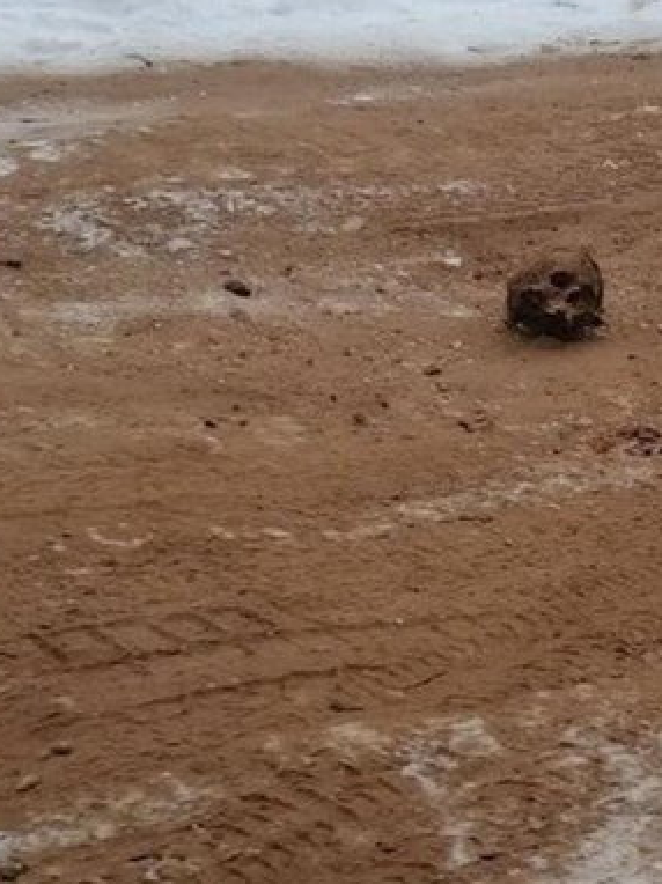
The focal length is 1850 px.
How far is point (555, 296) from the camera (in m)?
5.203
